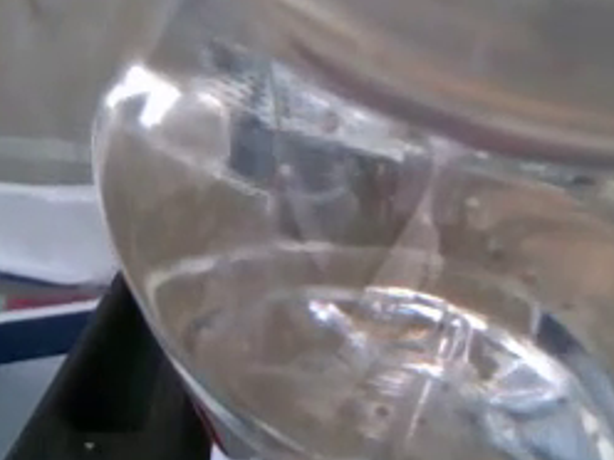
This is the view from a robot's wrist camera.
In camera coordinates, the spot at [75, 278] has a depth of 258 mm.
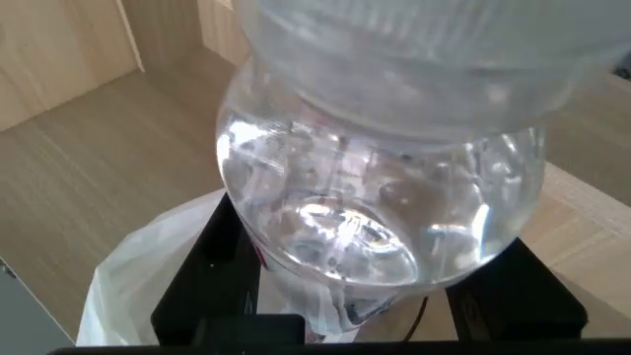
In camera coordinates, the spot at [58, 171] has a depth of 435 mm.
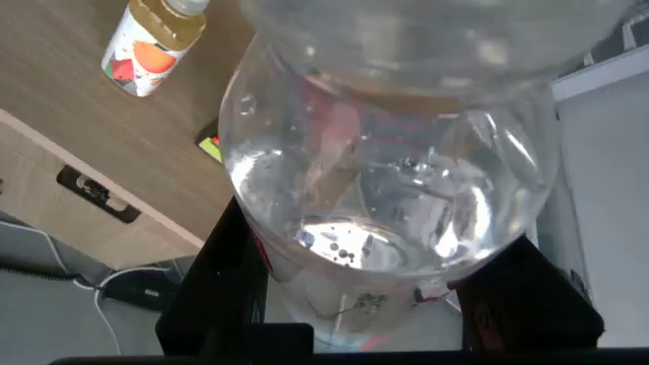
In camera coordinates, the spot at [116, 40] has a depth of 362 mm.
